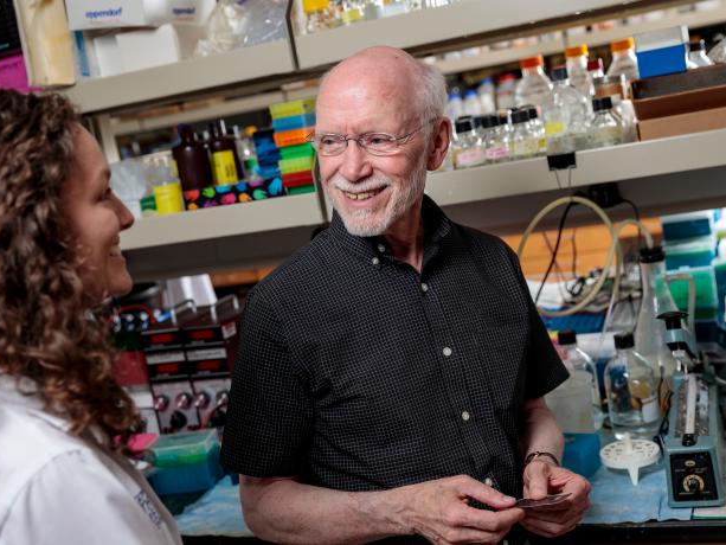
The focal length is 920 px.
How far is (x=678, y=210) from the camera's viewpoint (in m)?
2.58

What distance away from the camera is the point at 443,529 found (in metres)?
1.54

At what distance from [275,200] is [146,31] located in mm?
595

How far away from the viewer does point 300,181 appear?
93.7 inches

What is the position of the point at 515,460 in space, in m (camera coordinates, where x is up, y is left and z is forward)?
(-0.36, -0.29, 1.78)

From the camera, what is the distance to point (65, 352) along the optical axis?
39.9 inches

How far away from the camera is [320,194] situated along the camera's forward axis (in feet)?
7.75

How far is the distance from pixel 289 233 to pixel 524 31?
3.15ft

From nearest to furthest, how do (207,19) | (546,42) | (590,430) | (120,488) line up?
(120,488) < (590,430) < (207,19) < (546,42)

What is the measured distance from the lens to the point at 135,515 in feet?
3.38

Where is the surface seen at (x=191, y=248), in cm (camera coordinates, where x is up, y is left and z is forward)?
(8, 57, 305)

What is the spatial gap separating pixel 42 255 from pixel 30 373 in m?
0.13

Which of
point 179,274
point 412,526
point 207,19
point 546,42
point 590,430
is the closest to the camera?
point 412,526

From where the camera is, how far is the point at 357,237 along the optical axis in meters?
1.80

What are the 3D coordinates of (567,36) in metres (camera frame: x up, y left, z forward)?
(1.10, -0.96, 4.30)

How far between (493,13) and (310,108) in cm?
52

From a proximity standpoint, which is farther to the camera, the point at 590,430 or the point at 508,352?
the point at 590,430

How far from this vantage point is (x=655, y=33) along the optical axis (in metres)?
2.29

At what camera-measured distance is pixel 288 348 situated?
171 cm

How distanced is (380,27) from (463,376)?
0.94 meters

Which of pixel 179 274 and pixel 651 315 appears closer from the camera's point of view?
pixel 651 315

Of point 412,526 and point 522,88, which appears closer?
point 412,526

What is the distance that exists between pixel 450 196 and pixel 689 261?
810 millimetres
